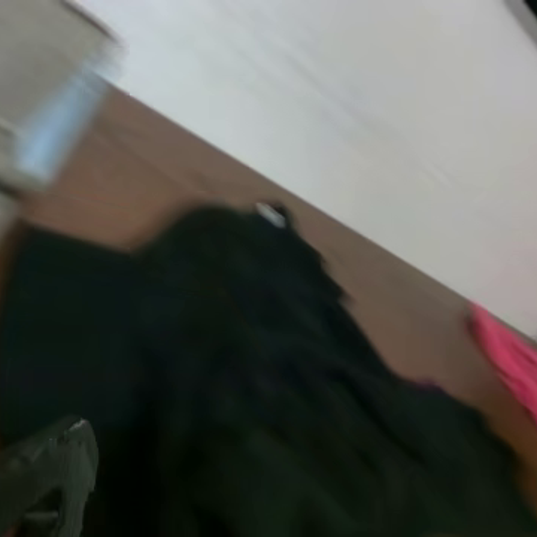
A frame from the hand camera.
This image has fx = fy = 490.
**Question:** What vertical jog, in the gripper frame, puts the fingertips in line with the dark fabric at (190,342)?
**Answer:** 10.4 centimetres down.

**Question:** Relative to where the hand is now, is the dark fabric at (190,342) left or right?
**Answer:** Left.

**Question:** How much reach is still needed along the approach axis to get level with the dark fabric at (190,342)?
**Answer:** Approximately 18.4 centimetres.

